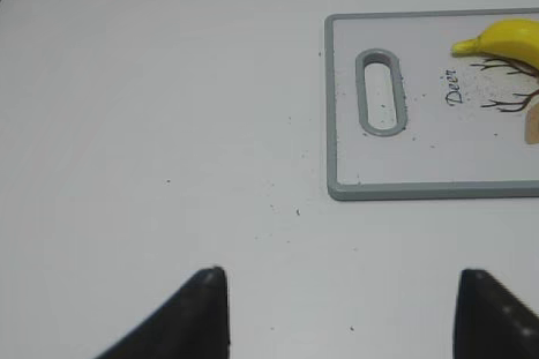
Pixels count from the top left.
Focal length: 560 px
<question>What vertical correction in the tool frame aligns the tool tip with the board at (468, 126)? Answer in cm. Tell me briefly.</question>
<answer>It's 6.2 cm down.</answer>
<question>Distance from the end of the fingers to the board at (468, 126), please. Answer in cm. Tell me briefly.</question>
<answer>I'd put it at 36.0 cm.</answer>
